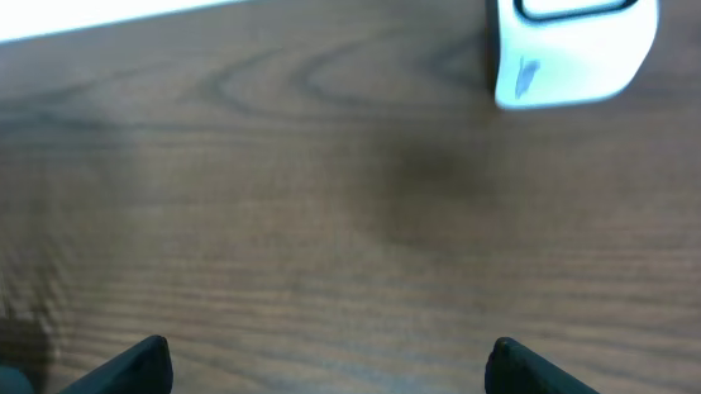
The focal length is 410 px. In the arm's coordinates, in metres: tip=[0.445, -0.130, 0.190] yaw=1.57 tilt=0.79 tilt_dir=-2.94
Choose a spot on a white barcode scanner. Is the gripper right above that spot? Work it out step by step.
White barcode scanner: pixel (571, 32)
Spot straight below the gripper: (380, 354)
Gap right in the picture ≈ 0.126 m
Gap up in the picture ≈ 0.187 m
Picture right, in the arm's axes = (cos(yaw), sin(yaw)) = (cos(1.57), sin(1.57)) = (0.001, 1.000)
Picture up, in the arm's axes = (-sin(yaw), cos(yaw)) = (-1.000, 0.001)
Move = gap right × picture right + gap up × picture up = 0.126 × (0.001, 1.000) + 0.187 × (-1.000, 0.001) = (-0.187, 0.126) m
Target = tip + move = (0.445, -0.130) + (-0.187, 0.126) = (0.258, -0.004) m
Length of the move = √((-0.187)² + 0.126²) = 0.225 m
Lined up (within 0.02 m)? 0.225 ≥ 0.02, so no
